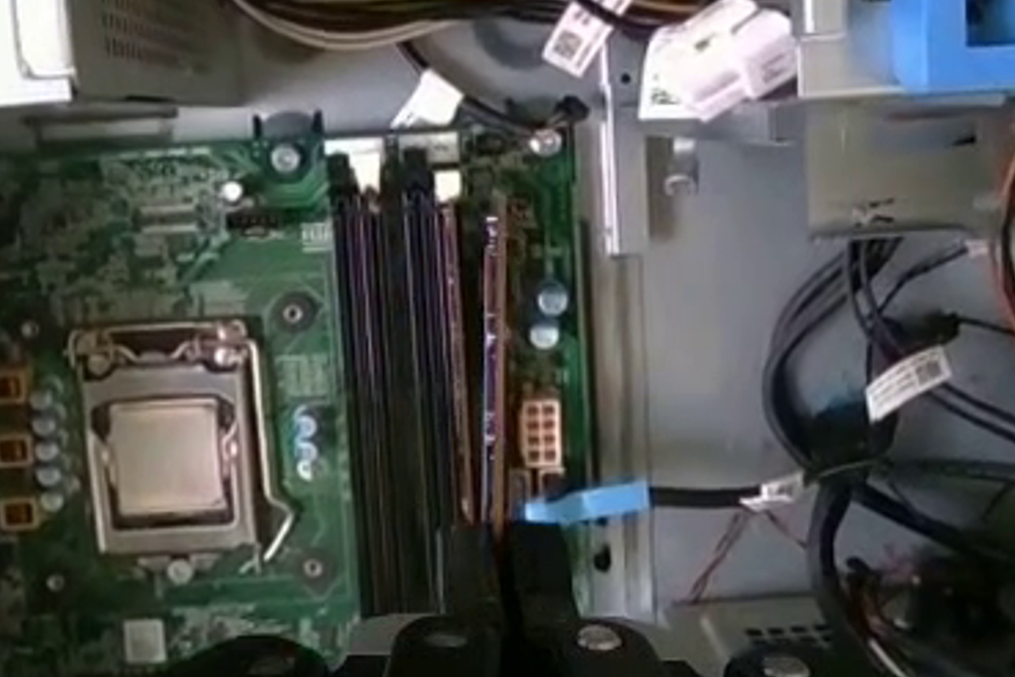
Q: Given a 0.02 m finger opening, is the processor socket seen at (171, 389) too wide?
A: Yes
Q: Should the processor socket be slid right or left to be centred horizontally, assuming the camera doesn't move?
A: right
